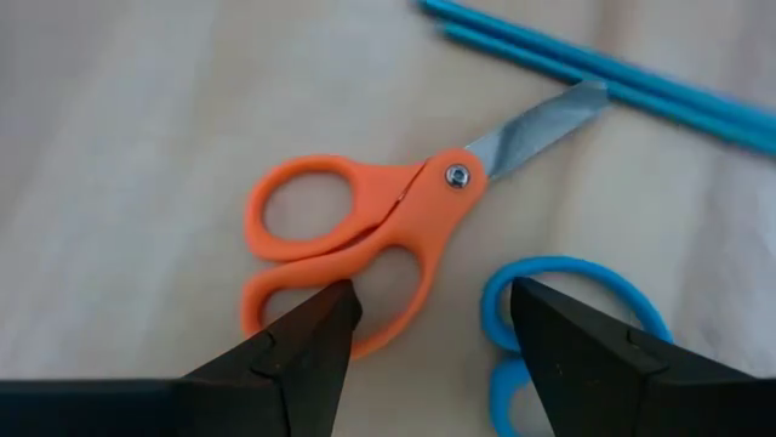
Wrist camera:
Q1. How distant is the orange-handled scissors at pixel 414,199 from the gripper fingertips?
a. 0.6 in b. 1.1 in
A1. b.

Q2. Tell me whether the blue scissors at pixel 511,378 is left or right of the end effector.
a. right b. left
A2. a.

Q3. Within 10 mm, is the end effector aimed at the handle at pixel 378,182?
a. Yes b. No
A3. b.

